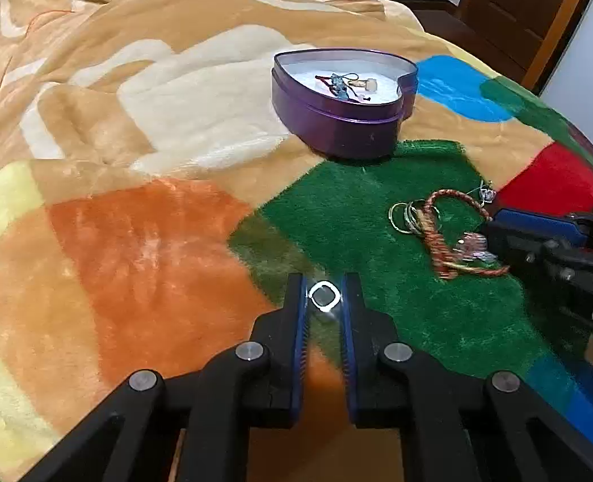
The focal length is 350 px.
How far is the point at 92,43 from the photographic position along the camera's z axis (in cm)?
23.9

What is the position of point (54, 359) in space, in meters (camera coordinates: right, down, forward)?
(-0.081, 0.042, 0.091)

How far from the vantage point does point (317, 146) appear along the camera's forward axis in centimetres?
19.5

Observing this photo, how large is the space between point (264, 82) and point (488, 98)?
19.3 cm

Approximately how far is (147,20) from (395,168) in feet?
0.833

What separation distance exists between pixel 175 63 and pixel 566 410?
0.340 meters

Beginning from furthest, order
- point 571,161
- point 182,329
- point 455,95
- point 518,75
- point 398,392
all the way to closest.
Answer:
point 518,75
point 455,95
point 571,161
point 182,329
point 398,392

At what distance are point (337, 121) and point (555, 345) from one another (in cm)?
16.3

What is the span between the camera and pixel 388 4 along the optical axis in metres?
0.474

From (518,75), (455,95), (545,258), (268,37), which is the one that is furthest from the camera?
(518,75)

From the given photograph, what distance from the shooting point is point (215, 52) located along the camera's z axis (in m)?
0.253

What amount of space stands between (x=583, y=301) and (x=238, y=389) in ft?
0.406

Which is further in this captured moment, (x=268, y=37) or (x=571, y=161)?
(x=268, y=37)

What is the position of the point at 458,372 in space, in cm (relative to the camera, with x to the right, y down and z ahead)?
(6.5, 5.6, 12.6)

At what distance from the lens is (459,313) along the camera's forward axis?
14.3 cm

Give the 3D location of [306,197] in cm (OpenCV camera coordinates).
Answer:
(0.5, -2.2, 18.0)

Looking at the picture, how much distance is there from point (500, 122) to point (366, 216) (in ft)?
0.508

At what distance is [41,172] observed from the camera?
0.136 meters

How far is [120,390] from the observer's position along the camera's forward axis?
0.222 ft

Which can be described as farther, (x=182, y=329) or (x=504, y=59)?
(x=504, y=59)

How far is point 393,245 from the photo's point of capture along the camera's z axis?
0.542ft

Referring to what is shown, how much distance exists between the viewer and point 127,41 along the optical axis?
24.0cm

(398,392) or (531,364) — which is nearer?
(398,392)
